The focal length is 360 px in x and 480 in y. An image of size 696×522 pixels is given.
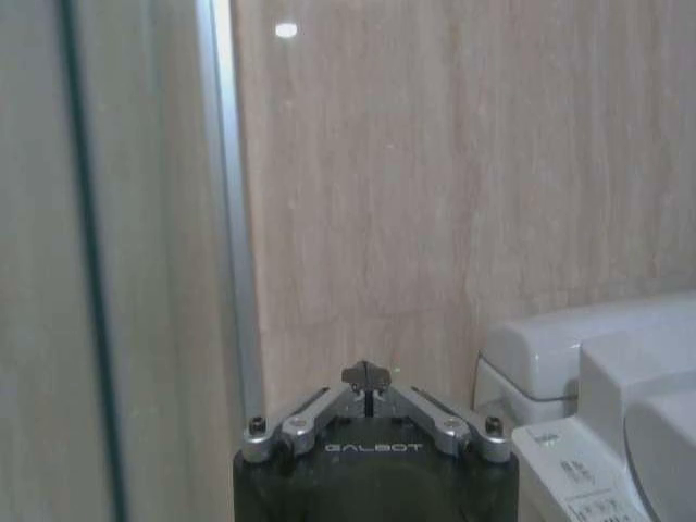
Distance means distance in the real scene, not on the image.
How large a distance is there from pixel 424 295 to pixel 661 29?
57.2 centimetres

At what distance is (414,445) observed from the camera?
126 millimetres

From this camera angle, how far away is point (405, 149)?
579 millimetres

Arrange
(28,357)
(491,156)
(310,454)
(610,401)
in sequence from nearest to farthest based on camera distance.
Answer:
(310,454)
(610,401)
(28,357)
(491,156)

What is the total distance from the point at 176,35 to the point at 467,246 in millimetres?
507

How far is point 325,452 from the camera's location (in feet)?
0.403

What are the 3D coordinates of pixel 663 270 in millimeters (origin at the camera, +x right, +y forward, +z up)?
(606, 690, -7)

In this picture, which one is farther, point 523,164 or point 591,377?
point 523,164

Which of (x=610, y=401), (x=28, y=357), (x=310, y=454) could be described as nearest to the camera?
(x=310, y=454)

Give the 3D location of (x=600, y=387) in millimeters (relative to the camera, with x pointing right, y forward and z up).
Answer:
(270, 385, -100)

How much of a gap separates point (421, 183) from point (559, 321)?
0.259 m

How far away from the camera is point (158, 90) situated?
0.494m

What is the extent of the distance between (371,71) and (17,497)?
2.250 feet

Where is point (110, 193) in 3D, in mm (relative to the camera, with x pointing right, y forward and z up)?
(-343, 495, 76)

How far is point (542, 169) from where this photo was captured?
2.054 ft

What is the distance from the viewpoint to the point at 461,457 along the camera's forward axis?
0.122 meters

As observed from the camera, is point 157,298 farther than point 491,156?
No

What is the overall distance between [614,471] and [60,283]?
0.700 m

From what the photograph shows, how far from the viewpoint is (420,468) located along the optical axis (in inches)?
4.55

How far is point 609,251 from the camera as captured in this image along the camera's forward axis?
2.182 feet

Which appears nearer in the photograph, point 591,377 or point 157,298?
point 591,377

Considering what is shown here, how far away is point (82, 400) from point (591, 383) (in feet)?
2.155

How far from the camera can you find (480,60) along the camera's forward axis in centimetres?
59.0
